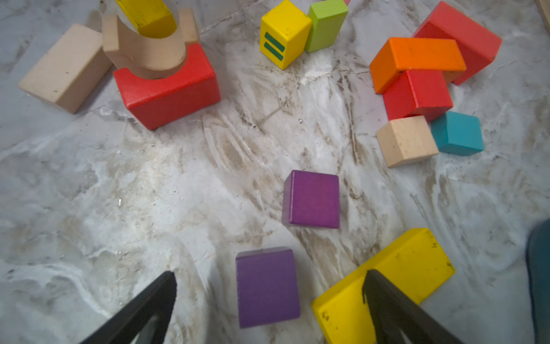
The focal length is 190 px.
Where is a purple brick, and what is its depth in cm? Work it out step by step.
Position in the image: (268, 299)
Edges: (236, 290), (297, 283)
Apparent size = sqrt((297 - 236)**2 + (290 - 283)**2) = 61 px
Real size ~ 3.0 cm
Depth = focal length * real size / apparent size = 190 * 3.0 / 61 = 9.3 cm
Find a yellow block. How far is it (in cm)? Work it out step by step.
Position in the image: (285, 27)
Edges: (263, 16), (303, 50)
Apparent size = sqrt((303 - 263)**2 + (50 - 16)**2) = 52 px
Real size ~ 4.0 cm
Depth = focal length * real size / apparent size = 190 * 4.0 / 52 = 14.6 cm
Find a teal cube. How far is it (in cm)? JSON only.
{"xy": [457, 128], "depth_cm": 15.2}
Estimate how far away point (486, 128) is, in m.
0.172
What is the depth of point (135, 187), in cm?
13.0
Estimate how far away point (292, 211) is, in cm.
10.7
